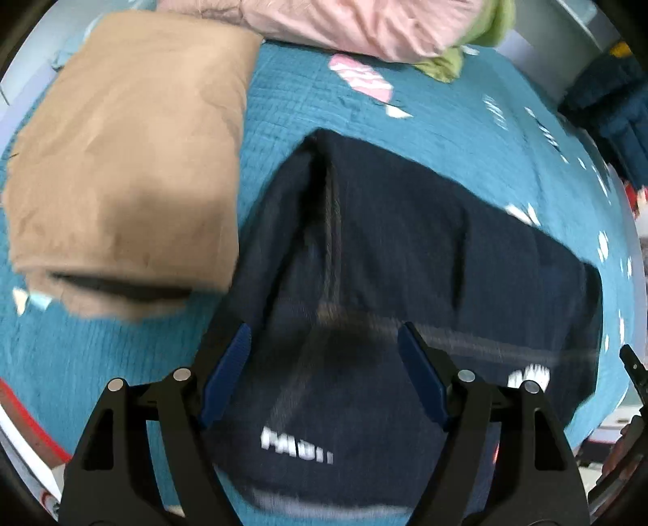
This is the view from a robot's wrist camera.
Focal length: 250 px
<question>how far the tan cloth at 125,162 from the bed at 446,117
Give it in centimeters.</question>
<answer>36.3 cm.</answer>
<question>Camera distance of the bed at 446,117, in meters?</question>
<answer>0.274 m.</answer>
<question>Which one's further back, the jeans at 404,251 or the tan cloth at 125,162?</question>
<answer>The jeans.</answer>
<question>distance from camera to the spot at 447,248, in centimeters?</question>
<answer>19.3 cm.</answer>
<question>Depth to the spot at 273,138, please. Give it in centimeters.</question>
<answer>21.2 cm.</answer>
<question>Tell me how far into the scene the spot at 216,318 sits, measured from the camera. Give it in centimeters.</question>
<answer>14.9 cm.</answer>
